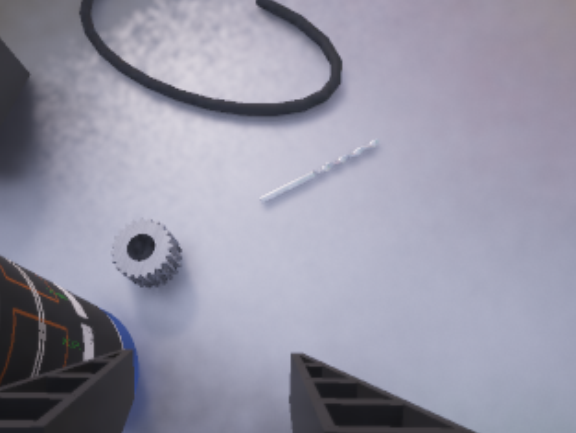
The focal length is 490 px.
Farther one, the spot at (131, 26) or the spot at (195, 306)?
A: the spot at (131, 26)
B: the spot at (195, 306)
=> A: the spot at (131, 26)
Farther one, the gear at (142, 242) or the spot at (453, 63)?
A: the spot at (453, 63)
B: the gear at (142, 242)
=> A: the spot at (453, 63)
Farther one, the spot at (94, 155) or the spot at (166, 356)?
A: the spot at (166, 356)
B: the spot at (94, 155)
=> B: the spot at (94, 155)
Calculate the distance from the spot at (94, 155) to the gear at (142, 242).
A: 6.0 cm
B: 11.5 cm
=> A: 6.0 cm
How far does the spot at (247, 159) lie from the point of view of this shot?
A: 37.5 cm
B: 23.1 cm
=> B: 23.1 cm
